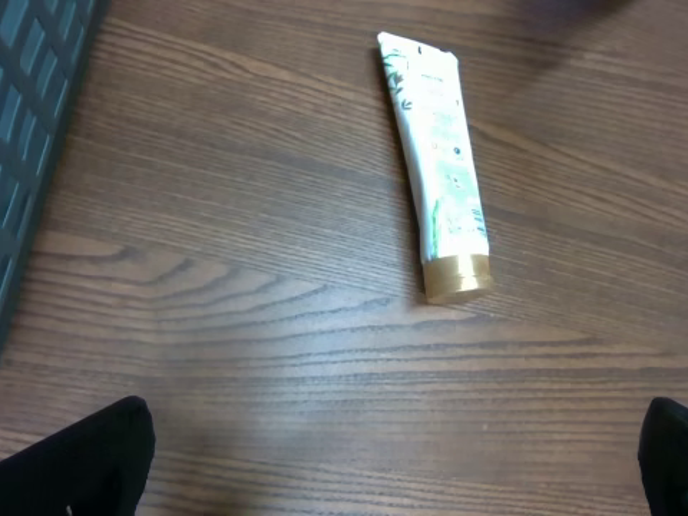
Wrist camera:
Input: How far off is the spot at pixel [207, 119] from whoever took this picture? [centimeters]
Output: I'd say 35 cm.
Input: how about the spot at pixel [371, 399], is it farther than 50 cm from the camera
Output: nope
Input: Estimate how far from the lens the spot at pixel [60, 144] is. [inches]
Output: Somewhere near 13 in.
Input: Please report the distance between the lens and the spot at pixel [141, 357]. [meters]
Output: The camera is 0.31 m from the spot at pixel [141, 357].
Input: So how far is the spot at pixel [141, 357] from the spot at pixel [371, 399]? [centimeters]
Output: Around 15 cm, point to point.
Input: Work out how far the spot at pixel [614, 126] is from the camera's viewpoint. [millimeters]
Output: That's 410 mm.
